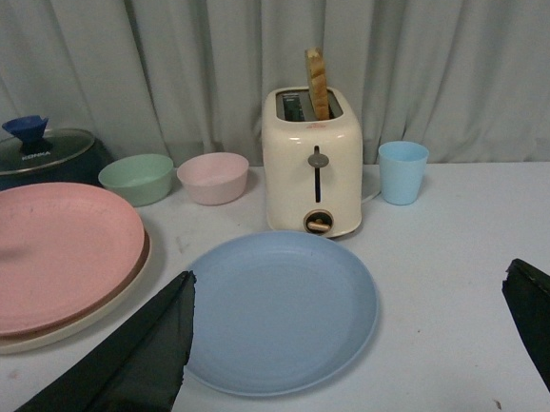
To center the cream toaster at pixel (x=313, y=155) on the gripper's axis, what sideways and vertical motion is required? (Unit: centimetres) 0.2 cm to the right, then 12.0 cm down.
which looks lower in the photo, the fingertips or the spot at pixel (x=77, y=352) The spot at pixel (x=77, y=352).
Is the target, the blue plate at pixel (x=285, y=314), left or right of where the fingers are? Left.
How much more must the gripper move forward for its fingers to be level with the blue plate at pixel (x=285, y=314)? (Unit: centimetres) 21.2 cm.
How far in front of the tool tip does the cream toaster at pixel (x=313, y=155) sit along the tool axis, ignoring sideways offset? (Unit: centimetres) 32.9 cm.
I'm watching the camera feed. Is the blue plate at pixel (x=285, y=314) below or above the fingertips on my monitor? Below.
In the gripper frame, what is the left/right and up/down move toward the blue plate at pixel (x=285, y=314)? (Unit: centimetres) 2.8 cm to the left, then 25.5 cm down.
